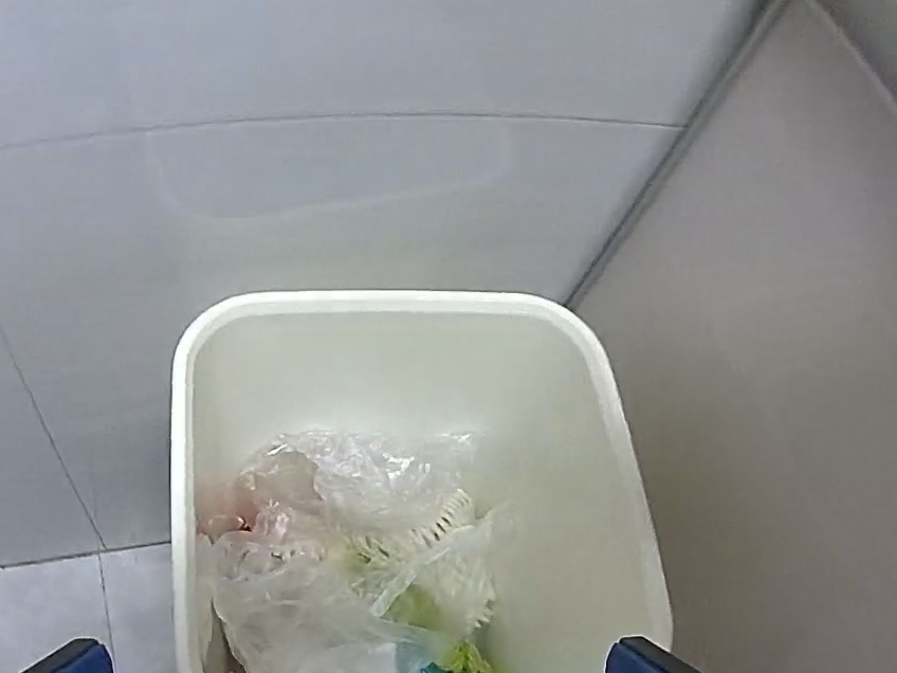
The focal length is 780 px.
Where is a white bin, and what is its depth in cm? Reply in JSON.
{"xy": [504, 367], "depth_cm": 42.3}
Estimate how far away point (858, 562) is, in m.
0.275
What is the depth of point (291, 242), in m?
0.373
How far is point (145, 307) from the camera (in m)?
0.396
